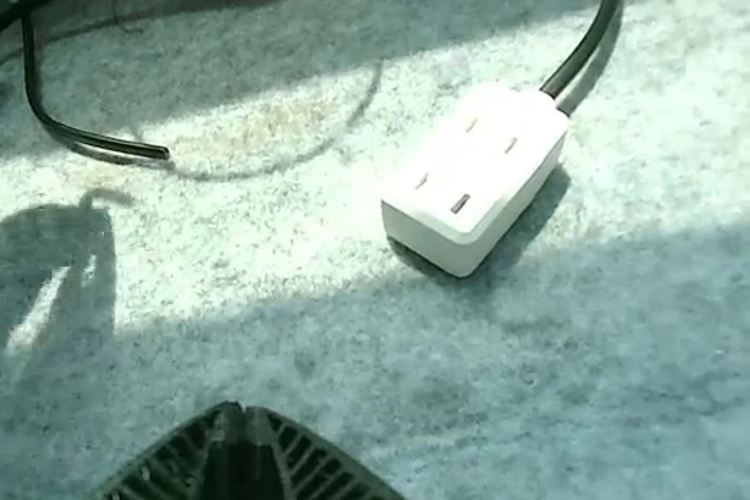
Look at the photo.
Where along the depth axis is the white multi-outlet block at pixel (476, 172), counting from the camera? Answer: around 165 millimetres
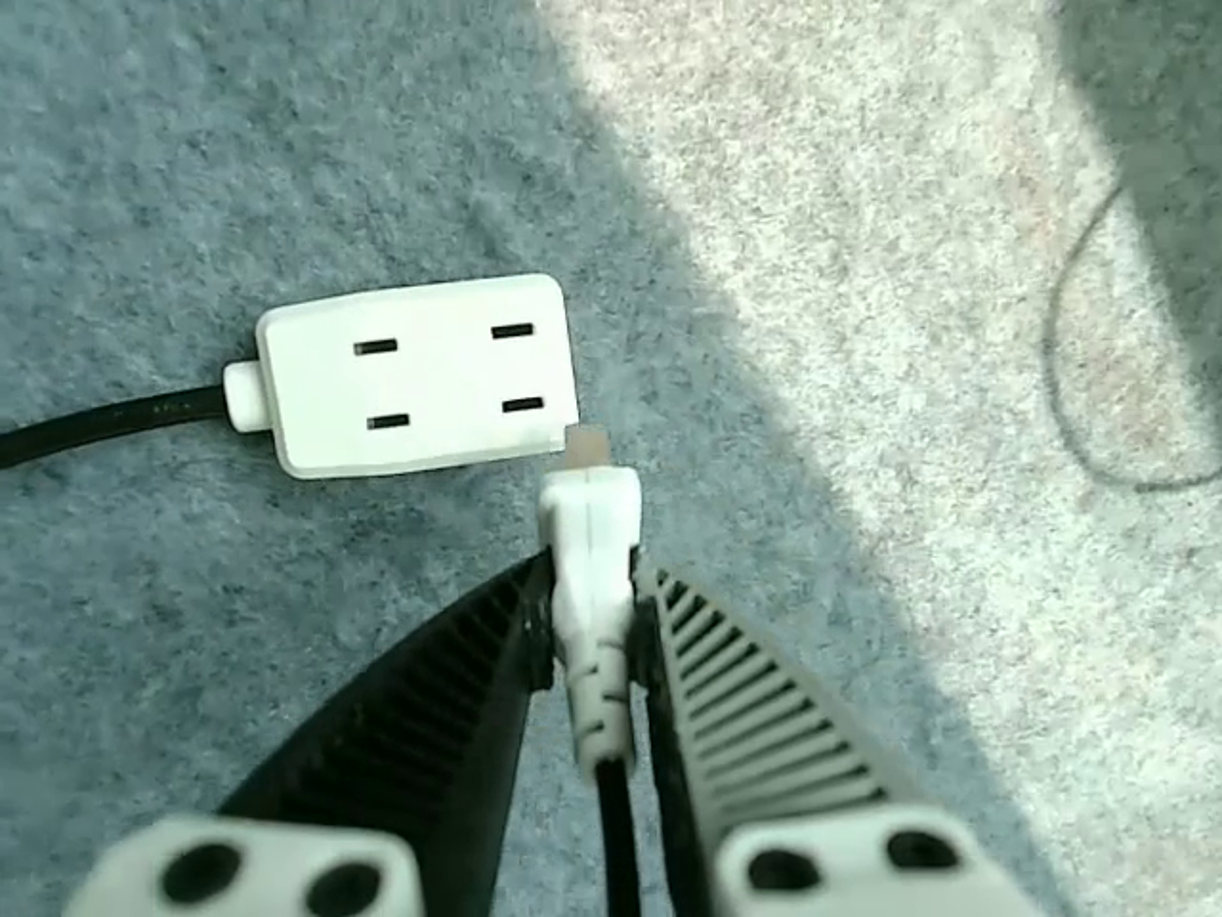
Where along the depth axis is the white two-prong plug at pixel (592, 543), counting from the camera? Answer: around 123 millimetres
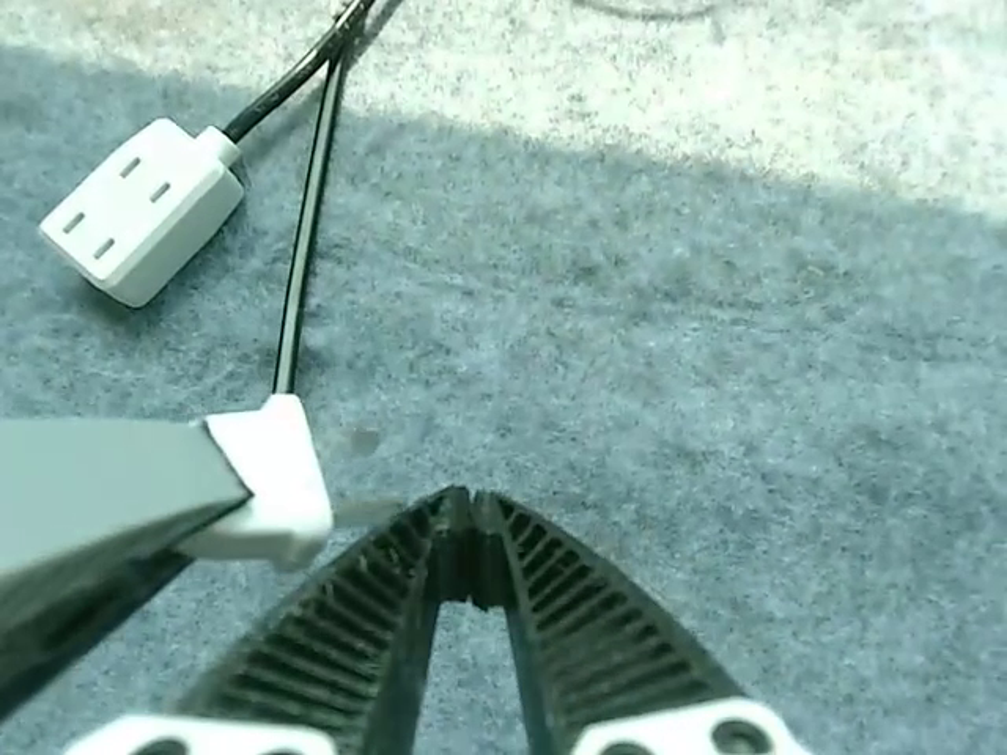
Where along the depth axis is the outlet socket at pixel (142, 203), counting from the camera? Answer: around 198 millimetres
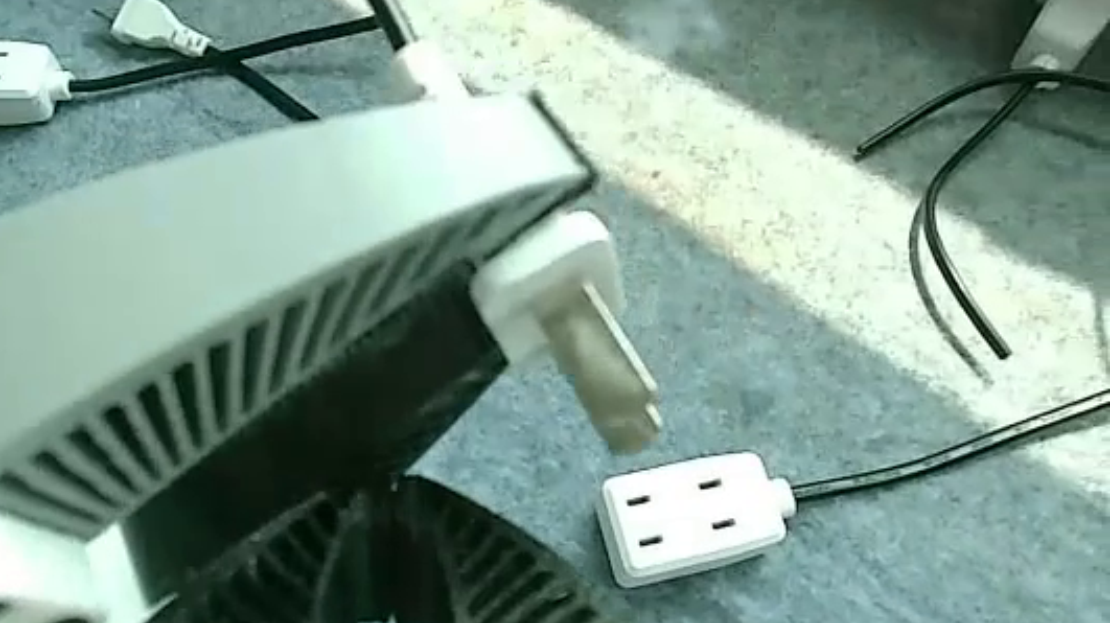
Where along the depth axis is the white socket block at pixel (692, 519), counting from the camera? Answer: around 270 millimetres
